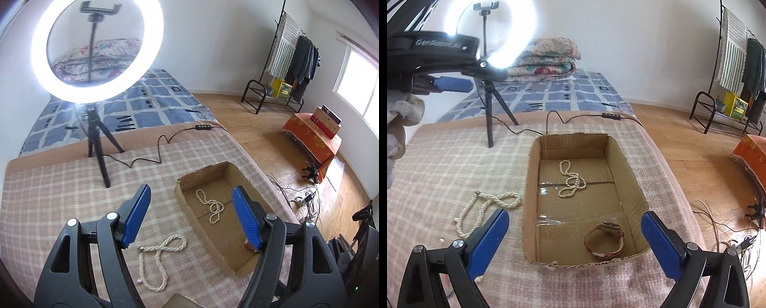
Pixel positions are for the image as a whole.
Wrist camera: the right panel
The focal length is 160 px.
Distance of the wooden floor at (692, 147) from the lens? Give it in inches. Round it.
43

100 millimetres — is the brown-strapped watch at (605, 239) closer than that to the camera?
No

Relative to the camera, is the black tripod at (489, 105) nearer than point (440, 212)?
No

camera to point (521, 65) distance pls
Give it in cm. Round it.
101

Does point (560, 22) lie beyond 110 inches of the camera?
No

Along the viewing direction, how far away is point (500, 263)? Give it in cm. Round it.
19

